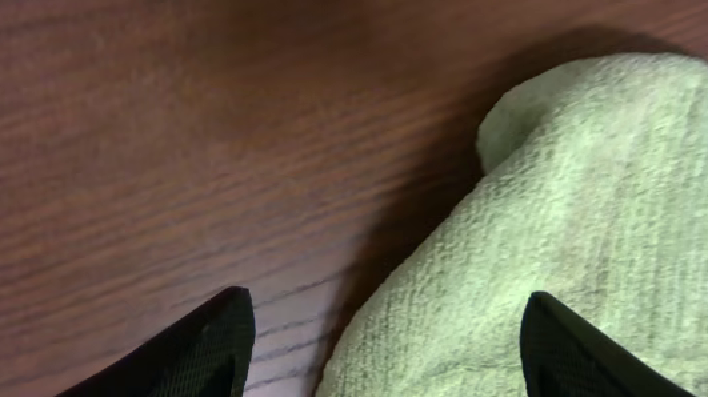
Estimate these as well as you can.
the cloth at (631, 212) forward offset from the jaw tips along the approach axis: 9.8 centimetres.
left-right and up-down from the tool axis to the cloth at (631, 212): Right by 11.5 centimetres / down by 3.8 centimetres.
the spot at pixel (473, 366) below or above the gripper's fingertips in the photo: Below.
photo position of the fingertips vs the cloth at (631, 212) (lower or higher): Lower.
